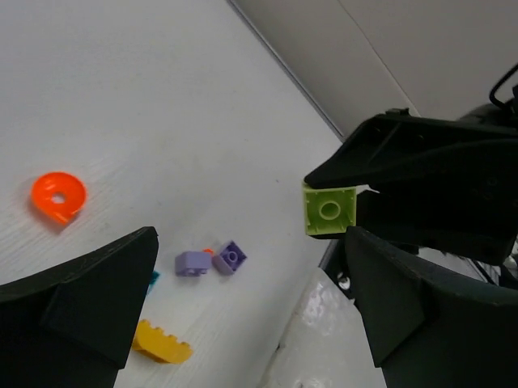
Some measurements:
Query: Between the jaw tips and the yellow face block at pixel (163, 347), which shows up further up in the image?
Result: The jaw tips
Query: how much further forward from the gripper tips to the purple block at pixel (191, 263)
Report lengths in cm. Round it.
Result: 8 cm
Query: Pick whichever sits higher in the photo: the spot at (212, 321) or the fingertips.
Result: The fingertips
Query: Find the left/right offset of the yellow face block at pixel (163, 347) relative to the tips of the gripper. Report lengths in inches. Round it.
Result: Left by 3 in
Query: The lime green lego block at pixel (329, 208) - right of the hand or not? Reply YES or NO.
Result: YES
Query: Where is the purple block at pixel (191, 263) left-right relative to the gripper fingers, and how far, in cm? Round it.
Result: Left by 7 cm
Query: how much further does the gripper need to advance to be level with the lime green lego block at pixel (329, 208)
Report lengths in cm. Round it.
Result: 4 cm
